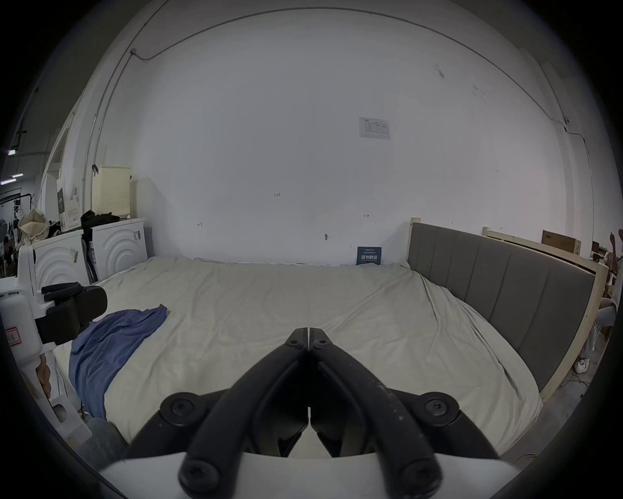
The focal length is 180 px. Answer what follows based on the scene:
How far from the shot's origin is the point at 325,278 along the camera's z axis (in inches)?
37.20

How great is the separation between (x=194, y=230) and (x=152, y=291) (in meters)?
0.749

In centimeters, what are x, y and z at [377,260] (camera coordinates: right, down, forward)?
(46.9, 7.0, 125.3)

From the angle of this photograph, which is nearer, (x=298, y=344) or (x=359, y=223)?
(x=298, y=344)

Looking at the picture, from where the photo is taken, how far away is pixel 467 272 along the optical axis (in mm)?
546

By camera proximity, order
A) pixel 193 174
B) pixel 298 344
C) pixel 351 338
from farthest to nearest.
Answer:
pixel 193 174 → pixel 351 338 → pixel 298 344

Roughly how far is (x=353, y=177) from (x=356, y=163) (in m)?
0.100

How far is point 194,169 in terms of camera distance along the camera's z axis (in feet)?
3.824

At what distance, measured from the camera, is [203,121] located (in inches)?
42.14

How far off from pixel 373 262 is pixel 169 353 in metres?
1.243

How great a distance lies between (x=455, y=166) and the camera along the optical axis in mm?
1066

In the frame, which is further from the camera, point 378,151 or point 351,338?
point 378,151

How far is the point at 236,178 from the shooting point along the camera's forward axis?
3.858ft

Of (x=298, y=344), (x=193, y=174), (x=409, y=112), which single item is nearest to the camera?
(x=298, y=344)

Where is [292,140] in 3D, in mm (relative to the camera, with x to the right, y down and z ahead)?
(-128, -744, 1104)

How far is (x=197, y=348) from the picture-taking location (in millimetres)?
395

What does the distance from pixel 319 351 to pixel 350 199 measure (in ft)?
3.911

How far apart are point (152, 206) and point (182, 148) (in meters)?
0.600

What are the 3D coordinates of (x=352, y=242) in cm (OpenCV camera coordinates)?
(27.7, -5.2, 123.8)

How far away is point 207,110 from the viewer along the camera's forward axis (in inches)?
41.21

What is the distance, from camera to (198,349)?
0.390 m

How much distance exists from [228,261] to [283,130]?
102.5 centimetres

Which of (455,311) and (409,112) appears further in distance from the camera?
(409,112)
